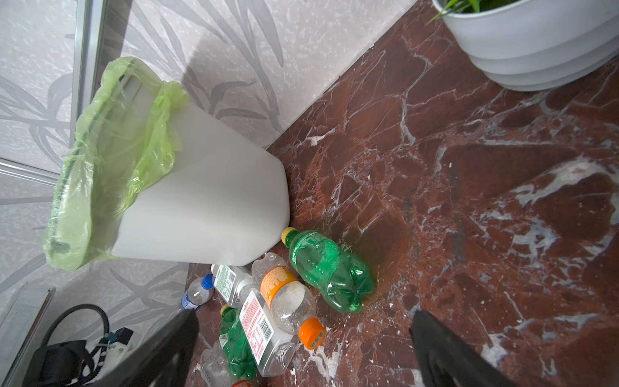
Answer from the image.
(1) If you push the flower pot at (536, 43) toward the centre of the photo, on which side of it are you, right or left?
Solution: right
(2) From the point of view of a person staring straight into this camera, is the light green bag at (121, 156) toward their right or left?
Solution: right
